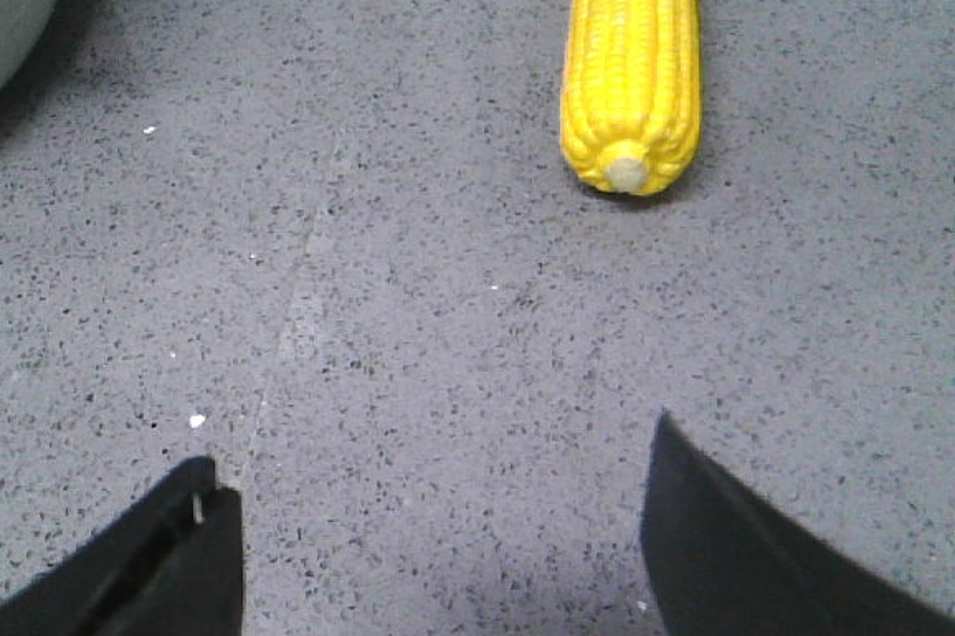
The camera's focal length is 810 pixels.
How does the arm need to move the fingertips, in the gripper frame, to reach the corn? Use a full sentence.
For the tool tip to get to the corn, move it 6.7 centimeters to the right, 3.9 centimeters up and 18.8 centimeters forward.

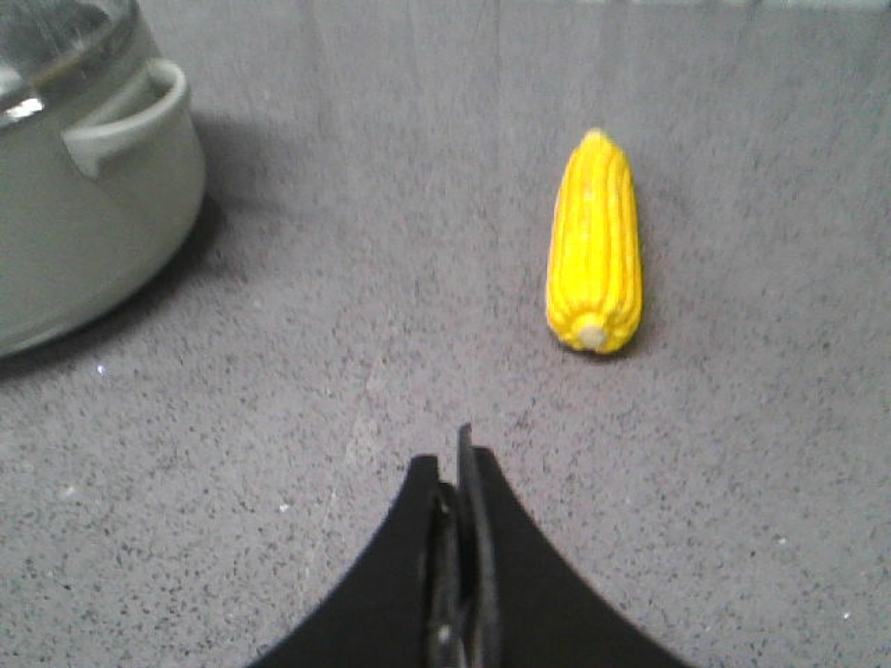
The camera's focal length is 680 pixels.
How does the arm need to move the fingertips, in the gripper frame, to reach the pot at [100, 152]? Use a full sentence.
For the tool tip to get to the pot, move it 16.2 centimeters to the left, 3.0 centimeters up and 22.7 centimeters forward.

